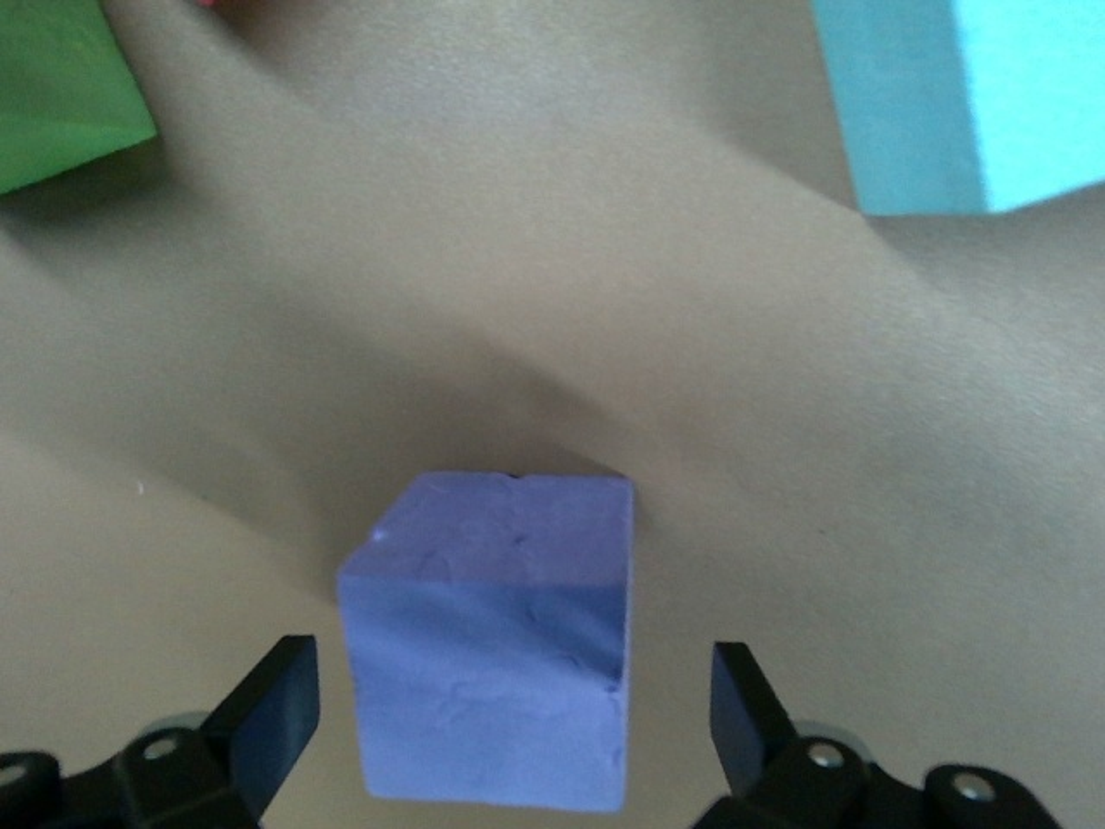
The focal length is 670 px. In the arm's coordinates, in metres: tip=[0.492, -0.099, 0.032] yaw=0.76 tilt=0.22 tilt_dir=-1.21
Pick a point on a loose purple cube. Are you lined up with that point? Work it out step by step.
Loose purple cube: at (492, 667)
Spot straight below the gripper: (515, 674)
Error right in the picture ≈ -0.001 m
Error up in the picture ≈ 0.016 m
Picture right, in the arm's axes = (cos(yaw), sin(yaw)) = (cos(0.76), sin(0.76)) = (0.725, 0.689)
Picture up, in the arm's axes = (-sin(yaw), cos(yaw)) = (-0.689, 0.725)
Move = error right · picture right + error up · picture up = -0.001 · (0.725, 0.689) + 0.016 · (-0.689, 0.725) = (-0.012, 0.011) m
Target = tip + move = (0.492, -0.099) + (-0.012, 0.011) = (0.480, -0.088) m
Distance to move = √((-0.012)² + 0.011²) = 0.016 m
Lined up (within 0.02 m)? 0.016 < 0.02, so yes
